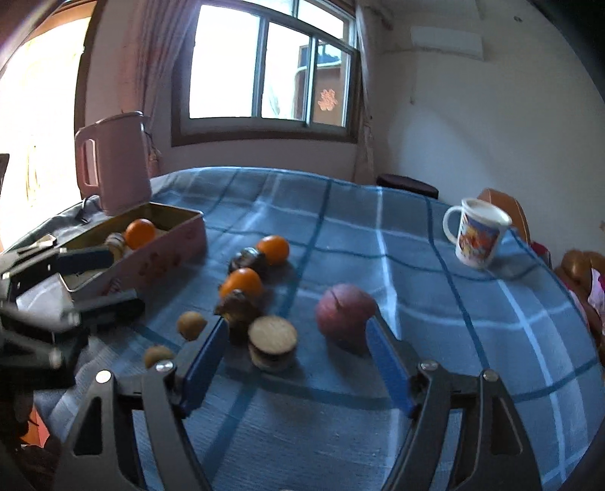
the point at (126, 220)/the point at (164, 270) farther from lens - the point at (126, 220)
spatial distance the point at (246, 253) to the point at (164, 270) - 10.0 cm
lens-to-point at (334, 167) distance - 212.2 cm
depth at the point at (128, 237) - 24.4 cm
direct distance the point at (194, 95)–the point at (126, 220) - 120.3 cm
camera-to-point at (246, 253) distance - 24.4 cm
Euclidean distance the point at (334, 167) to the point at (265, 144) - 88.9 cm
